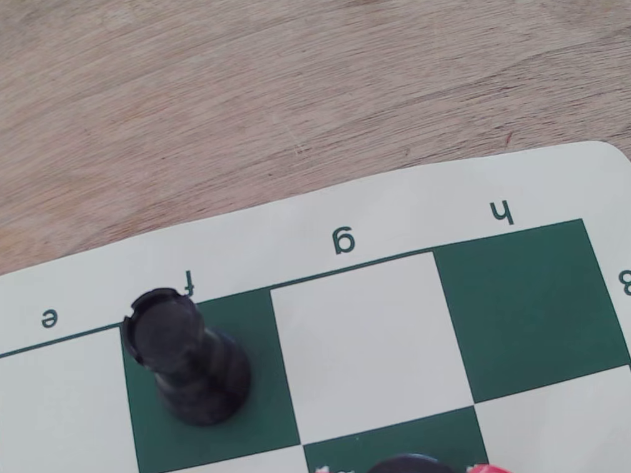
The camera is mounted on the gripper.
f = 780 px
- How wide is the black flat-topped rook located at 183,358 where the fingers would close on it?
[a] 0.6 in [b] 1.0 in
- [a] 0.6 in
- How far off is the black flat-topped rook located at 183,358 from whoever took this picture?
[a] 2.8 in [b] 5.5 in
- [b] 5.5 in
